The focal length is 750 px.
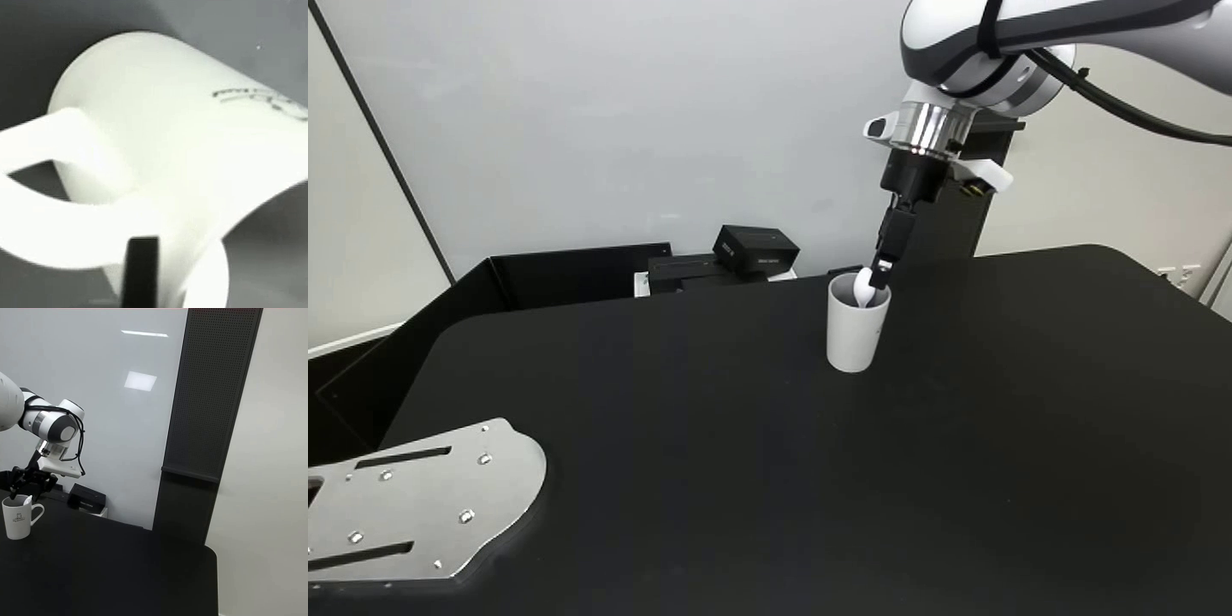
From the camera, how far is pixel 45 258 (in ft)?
0.55

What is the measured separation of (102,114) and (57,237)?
2.38 inches

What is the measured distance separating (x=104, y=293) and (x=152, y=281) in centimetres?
18.4

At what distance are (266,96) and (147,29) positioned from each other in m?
0.09

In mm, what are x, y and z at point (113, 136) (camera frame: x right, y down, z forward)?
(-11, -5, 205)

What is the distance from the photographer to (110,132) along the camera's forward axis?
209 millimetres

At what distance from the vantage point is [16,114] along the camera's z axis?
266mm

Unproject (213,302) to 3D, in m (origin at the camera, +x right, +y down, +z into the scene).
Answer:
(0.013, 0.033, 0.165)

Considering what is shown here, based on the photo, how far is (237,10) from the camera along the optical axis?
0.28 meters

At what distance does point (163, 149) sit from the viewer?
7.20 inches

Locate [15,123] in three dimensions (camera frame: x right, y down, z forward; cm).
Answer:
(-4.9, -1.1, 26.7)

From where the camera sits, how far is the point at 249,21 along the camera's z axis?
286 millimetres

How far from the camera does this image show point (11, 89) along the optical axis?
26.2 centimetres

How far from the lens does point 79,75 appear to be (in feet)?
0.82

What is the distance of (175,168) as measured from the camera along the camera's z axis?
0.17m
